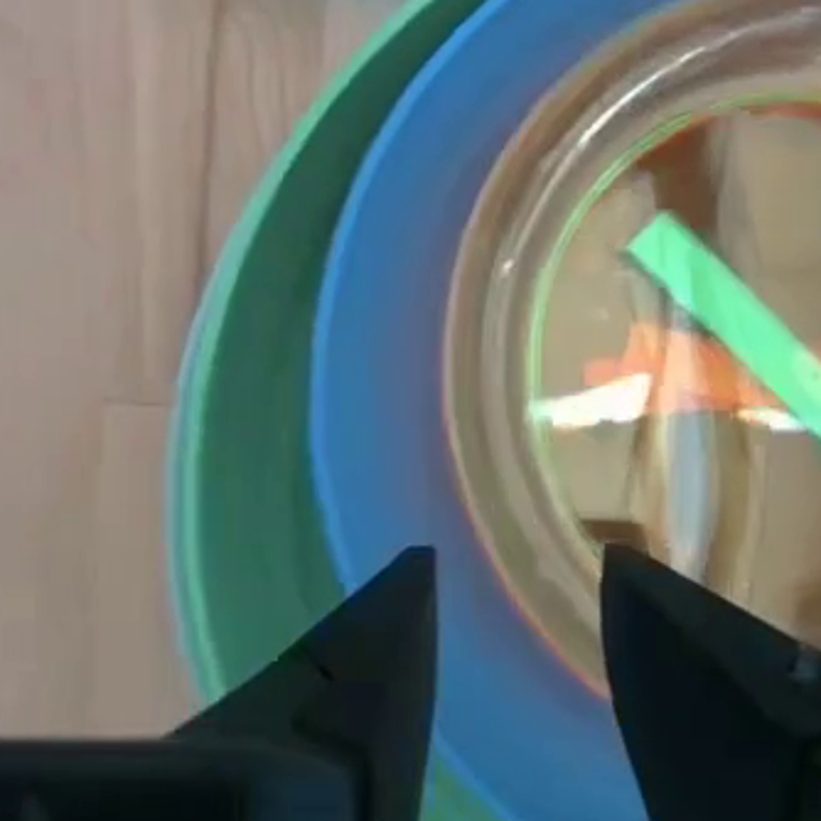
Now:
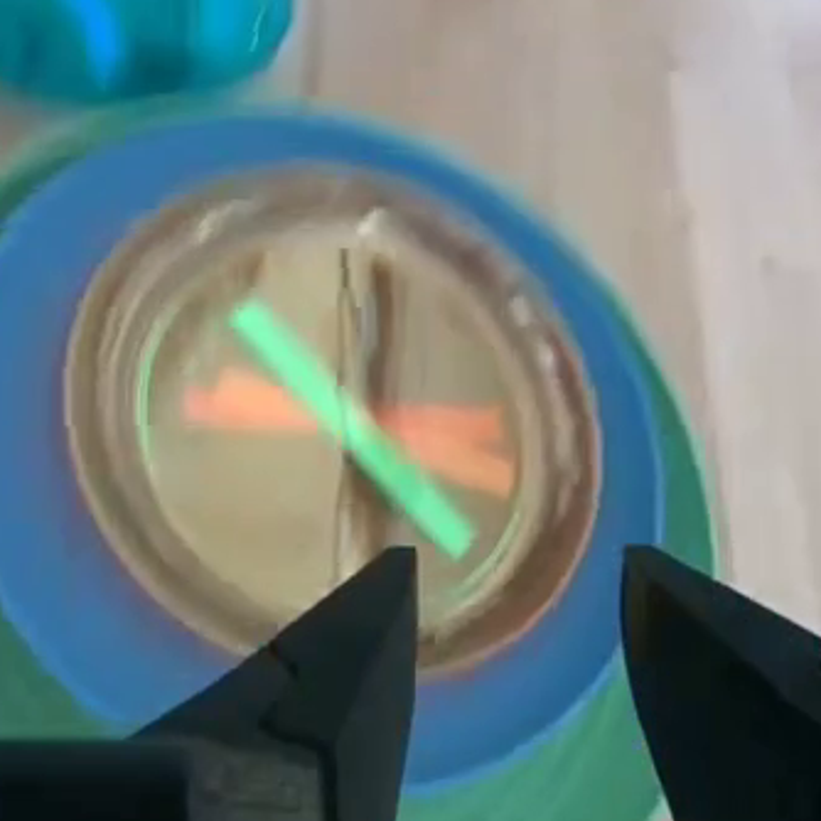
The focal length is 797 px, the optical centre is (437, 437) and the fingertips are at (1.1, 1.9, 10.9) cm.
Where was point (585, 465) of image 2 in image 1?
out of view
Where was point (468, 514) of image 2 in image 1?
out of view
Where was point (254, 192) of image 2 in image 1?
[696, 39]
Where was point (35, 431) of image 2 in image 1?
[415, 435]
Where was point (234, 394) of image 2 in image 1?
[649, 359]
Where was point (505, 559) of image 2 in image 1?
out of view
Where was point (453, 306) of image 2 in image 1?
out of view
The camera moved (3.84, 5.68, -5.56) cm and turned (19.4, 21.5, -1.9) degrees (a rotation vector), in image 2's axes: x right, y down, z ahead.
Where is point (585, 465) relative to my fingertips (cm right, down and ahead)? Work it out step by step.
In image 1: out of view, so can't triangulate
Depth by eye ≈ 24.9 cm
Right of the camera = (x − centre x) × depth ÷ focal length = (585 − 437) × 24.9 ÷ 797 = 4.6 cm
Down from the camera = (y − centre y) × depth ÷ focal length = (465 − 437) × 24.9 ÷ 797 = 0.9 cm
Offset = (right, down, depth) − fingertips = (4.6, 0.9, 24.9) − (1.1, 1.9, 10.9) = (3.5, -1.0, 14.0) cm
Would closing now pinch that exact spot? no
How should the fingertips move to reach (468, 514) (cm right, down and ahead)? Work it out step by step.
In image 1: out of view, so can't triangulate
Depth by eye ≈ 24.3 cm
Right of the camera = (x − centre x) × depth ÷ focal length = (468 − 437) × 24.3 ÷ 797 = 0.9 cm
Down from the camera = (y − centre y) × depth ÷ focal length = (514 − 437) × 24.3 ÷ 797 = 2.3 cm
Offset = (right, down, depth) − fingertips = (0.9, 2.3, 24.3) − (1.1, 1.9, 10.9) = (-0.2, 0.4, 13.4) cm
Would closing now pinch that exact spot? no
